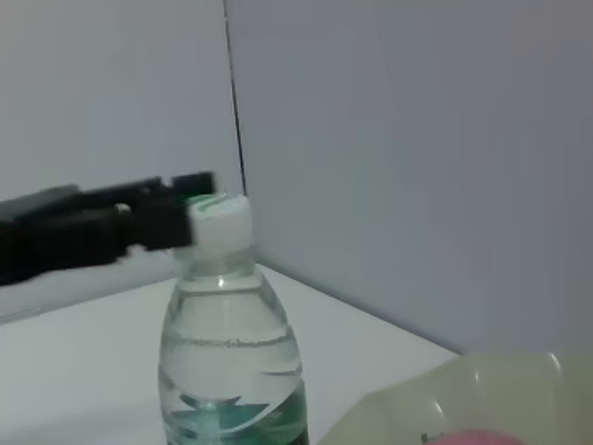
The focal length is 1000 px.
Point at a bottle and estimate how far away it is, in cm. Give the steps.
Location: (231, 365)
Edges: (164, 417), (303, 401)
Span in pixels = √((303 - 164)² + (417 - 401)²) = 140 px
Physical span ≈ 5.7 cm
Depth = focal length × physical span / span in pixels = 1000 × 5.7 / 140 = 40.7 cm
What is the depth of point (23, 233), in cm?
38.4
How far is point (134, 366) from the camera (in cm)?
70.9
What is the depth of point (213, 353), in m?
0.39
